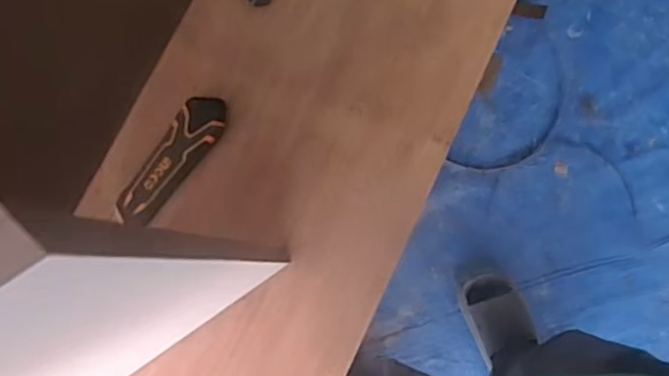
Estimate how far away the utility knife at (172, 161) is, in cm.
67.8
